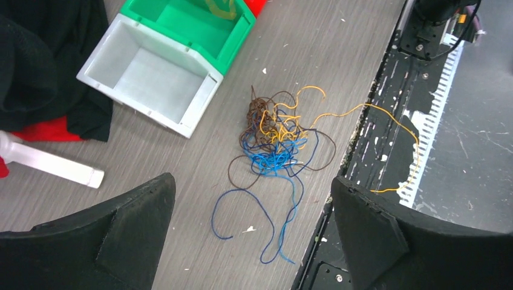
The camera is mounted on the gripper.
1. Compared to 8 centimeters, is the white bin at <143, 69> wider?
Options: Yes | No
Yes
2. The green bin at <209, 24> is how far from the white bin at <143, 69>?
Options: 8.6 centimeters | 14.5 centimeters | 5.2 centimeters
14.5 centimeters
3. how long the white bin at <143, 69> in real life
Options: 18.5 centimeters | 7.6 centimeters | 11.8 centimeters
18.5 centimeters
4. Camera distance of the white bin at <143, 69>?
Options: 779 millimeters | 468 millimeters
468 millimeters
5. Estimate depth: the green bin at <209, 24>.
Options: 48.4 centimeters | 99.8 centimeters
48.4 centimeters
